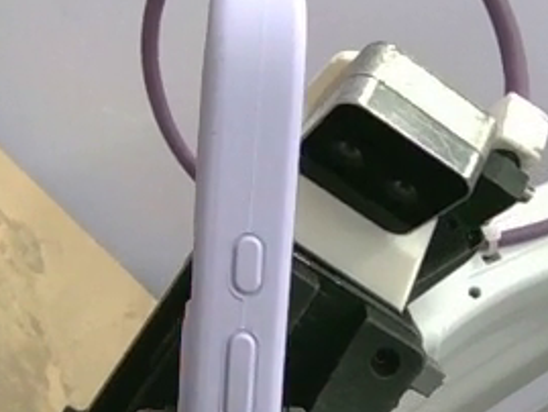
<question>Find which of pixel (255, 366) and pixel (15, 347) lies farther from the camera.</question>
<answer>pixel (15, 347)</answer>
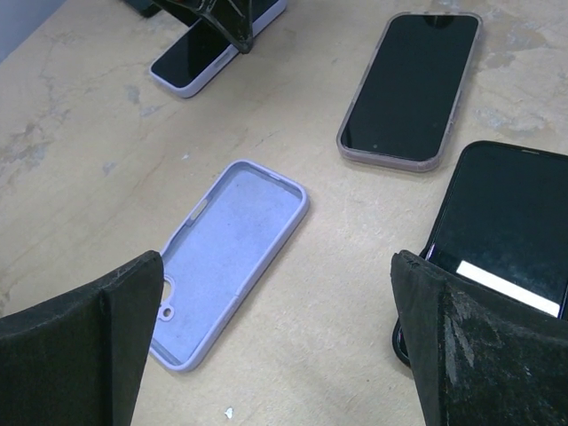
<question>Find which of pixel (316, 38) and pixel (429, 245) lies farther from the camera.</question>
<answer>pixel (316, 38)</answer>
